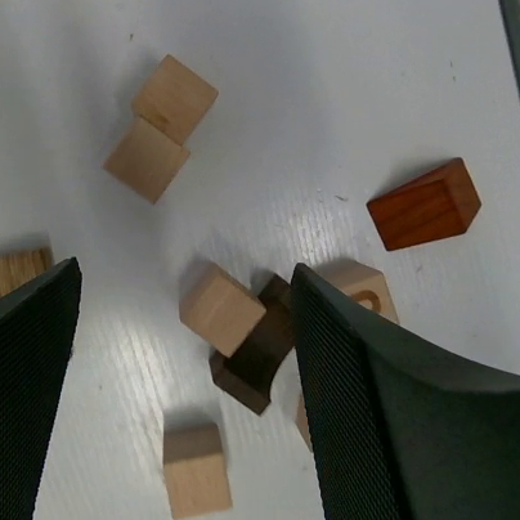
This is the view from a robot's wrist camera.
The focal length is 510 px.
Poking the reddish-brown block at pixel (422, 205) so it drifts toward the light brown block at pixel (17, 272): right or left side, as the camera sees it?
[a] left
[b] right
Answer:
b
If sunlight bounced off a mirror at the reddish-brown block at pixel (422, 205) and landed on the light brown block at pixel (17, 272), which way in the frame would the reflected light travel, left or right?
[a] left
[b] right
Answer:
a
